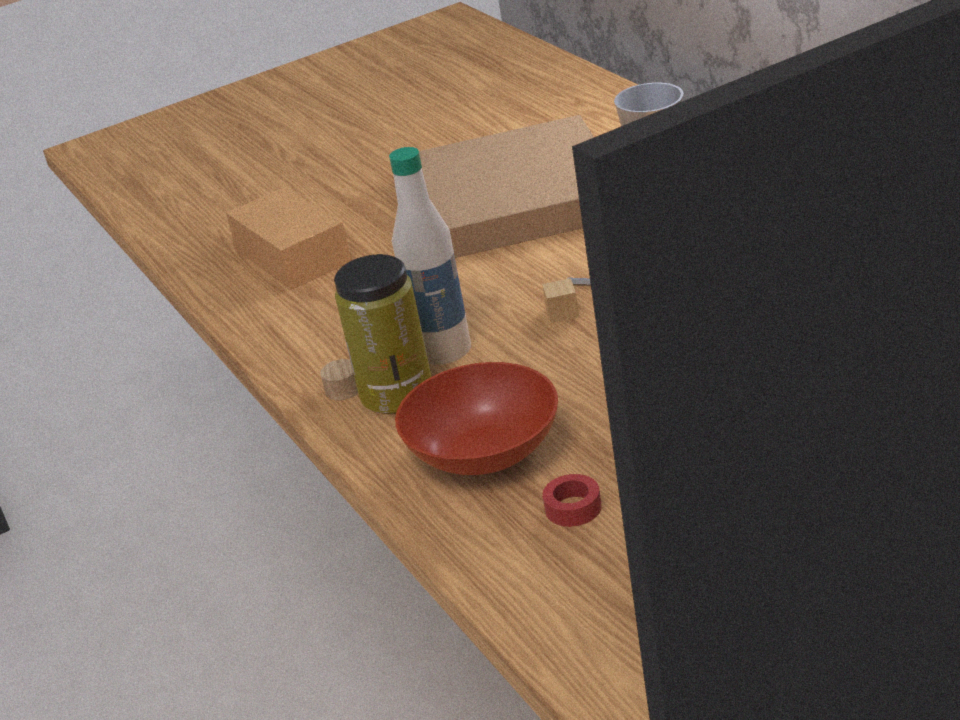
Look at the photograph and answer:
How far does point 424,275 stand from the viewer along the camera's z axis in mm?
1525

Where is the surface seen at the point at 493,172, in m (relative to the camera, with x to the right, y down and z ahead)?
(0.017, -0.230, 1.851)

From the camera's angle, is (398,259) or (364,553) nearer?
(398,259)

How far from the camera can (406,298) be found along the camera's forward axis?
57.55 inches

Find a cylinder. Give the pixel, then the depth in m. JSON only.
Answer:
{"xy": [339, 380], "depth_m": 1.542}

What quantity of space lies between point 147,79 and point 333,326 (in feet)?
10.44

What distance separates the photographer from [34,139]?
14.345 feet

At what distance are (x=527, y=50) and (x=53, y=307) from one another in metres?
1.66

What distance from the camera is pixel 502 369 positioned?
1.48 m

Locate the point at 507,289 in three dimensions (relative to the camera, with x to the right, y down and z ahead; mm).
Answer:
(31, -79, 1691)

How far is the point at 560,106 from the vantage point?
81.92 inches

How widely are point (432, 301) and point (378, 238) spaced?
32.1 cm

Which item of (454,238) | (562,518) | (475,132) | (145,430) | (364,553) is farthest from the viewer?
(145,430)

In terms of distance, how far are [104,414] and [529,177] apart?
1.54 metres

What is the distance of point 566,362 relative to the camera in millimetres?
1549

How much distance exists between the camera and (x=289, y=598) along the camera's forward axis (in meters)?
2.51

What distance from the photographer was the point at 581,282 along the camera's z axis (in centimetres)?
166.8

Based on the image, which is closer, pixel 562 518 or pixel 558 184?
pixel 562 518
